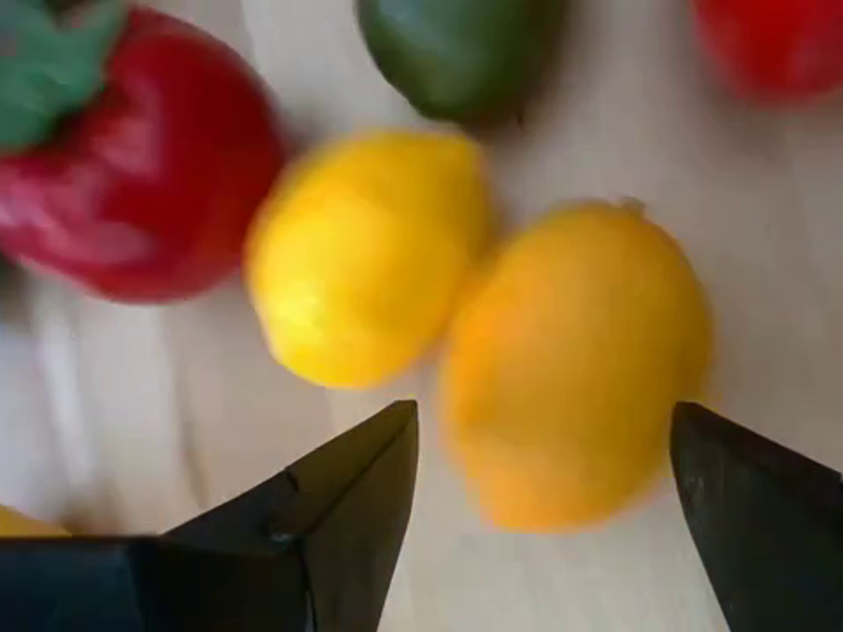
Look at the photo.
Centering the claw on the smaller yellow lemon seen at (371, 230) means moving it 3.7 centimetres left and 3.3 centimetres up.
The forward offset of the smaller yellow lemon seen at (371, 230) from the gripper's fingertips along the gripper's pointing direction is 2.1 centimetres.
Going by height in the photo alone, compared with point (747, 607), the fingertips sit higher.
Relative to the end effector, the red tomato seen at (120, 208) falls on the left.
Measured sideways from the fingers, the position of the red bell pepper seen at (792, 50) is 4.7 centimetres right.
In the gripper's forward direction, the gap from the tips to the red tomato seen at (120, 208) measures 2.6 centimetres.
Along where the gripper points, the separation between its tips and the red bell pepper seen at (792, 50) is 2.4 centimetres.
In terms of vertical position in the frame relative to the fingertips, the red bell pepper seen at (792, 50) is further up.
